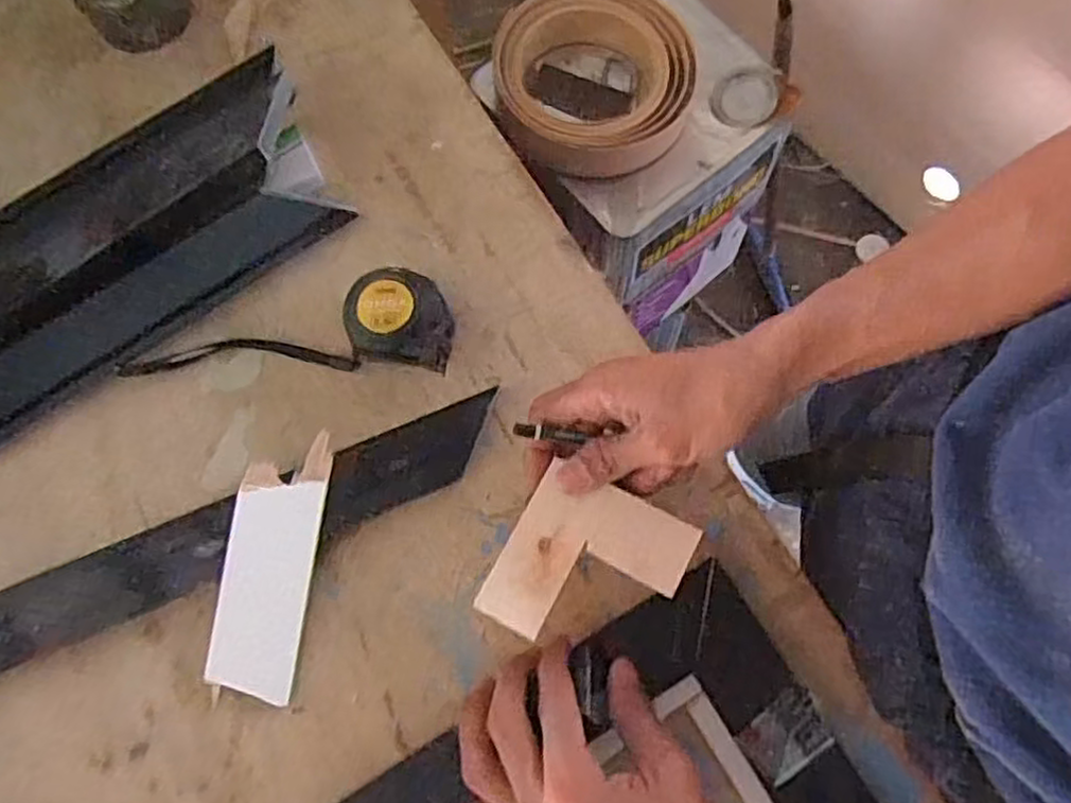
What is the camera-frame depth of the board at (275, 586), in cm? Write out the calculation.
Edges: (322, 430), (275, 707)
True size parallel to the image plane ≈ 16.3 cm
Size in the image = √((322 − 275)² + (707 − 430)²) = 281 px
Focal length ≈ 760 px
Depth = focal length × true size ÷ size in the image = 760 × 16.3 ÷ 281 = 44.1 cm
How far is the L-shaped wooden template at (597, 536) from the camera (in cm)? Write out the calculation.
Edges: (615, 486), (530, 643)
True size parallel to the image plane ≈ 9.4 cm
Size in the image = √((615 − 530)² + (643 − 486)²) = 179 px
Depth = focal length × true size ÷ size in the image = 760 × 9.4 ÷ 179 = 39.9 cm
